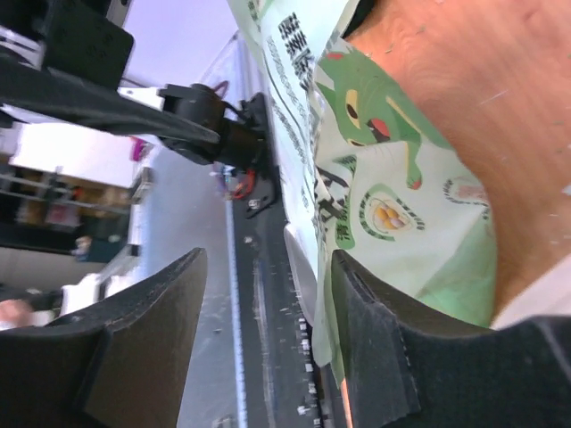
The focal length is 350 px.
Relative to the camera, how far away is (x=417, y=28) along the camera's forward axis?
1.148ft

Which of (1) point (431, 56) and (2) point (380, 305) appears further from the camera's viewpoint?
(1) point (431, 56)

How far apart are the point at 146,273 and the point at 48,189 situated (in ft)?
12.97

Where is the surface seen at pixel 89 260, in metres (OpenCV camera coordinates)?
(-2.152, 0.548, 3.838)

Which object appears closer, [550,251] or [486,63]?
[550,251]

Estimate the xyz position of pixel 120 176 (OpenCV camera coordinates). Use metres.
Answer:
(-1.731, -0.381, 3.693)

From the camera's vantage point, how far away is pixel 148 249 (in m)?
0.79

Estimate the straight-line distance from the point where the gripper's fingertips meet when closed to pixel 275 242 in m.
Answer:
0.30

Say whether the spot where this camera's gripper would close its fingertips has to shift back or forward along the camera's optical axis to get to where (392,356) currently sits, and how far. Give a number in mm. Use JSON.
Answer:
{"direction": "back", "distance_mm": 79}

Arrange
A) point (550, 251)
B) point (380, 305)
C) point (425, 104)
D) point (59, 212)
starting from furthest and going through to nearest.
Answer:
point (59, 212) > point (425, 104) > point (550, 251) > point (380, 305)

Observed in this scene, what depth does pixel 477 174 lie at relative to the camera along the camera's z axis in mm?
272

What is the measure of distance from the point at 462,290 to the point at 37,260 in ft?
15.66

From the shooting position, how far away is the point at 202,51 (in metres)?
0.71

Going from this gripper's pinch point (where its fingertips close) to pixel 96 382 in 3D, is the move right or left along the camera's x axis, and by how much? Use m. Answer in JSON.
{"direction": "left", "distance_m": 0.027}

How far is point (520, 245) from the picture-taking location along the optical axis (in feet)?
0.78

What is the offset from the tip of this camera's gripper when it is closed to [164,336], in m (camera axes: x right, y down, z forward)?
(-0.027, 0.016, -0.051)

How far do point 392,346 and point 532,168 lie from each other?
0.24 meters

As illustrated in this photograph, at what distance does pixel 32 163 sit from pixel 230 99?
357.2 cm

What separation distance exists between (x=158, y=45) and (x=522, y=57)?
64.3 cm

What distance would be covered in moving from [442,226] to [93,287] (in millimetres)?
1022

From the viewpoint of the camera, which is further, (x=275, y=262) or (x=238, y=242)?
(x=238, y=242)

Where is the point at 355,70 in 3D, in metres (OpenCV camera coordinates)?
(0.043, -0.083, 0.204)

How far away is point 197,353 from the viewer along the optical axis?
0.53 meters

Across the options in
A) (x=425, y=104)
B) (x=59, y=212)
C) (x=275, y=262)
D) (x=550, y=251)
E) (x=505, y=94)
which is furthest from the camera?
(x=59, y=212)

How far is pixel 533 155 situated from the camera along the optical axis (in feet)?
0.81

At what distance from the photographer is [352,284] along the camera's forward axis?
0.11 metres

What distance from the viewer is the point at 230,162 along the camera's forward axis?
0.48m
